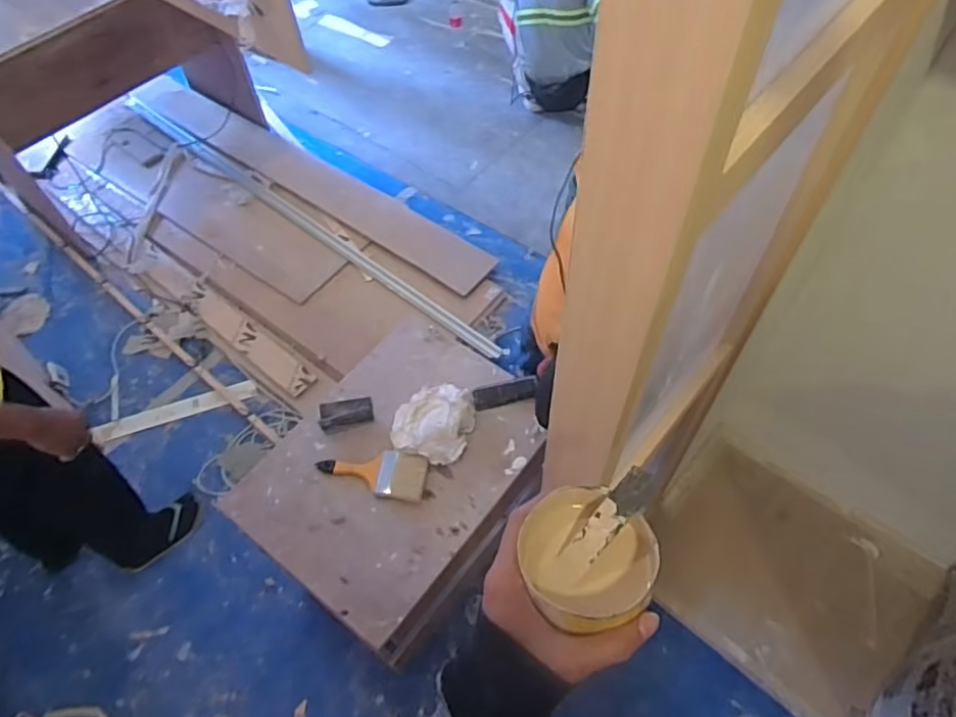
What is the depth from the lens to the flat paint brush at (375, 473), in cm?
132.8
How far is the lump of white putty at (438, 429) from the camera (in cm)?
139.6
